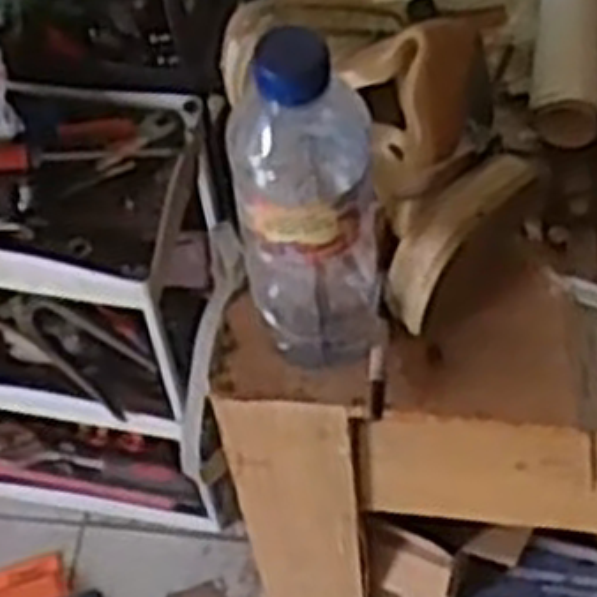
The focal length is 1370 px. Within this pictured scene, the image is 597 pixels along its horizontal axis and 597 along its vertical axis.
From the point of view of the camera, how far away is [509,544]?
0.909m

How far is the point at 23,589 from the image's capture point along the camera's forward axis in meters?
1.468

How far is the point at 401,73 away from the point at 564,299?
0.501 feet

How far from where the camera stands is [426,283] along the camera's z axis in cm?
69.2

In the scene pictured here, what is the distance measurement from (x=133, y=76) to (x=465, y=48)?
46.3cm

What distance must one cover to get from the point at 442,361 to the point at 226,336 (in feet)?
0.394

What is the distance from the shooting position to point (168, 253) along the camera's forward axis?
1048 mm

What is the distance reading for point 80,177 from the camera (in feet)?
3.504

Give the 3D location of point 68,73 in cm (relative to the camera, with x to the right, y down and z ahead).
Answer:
(-18.4, -17.9, 109.6)

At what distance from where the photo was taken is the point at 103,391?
126.7cm

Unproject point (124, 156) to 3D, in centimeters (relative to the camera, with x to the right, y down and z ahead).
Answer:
(-13.7, -11.2, 108.3)

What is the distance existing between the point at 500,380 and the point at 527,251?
0.273 ft

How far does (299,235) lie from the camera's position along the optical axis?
0.620 m

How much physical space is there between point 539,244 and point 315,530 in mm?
247

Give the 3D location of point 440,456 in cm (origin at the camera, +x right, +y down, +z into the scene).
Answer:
(8.6, 9.6, 82.9)

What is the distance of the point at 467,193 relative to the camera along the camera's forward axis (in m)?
0.701

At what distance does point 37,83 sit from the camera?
1080mm
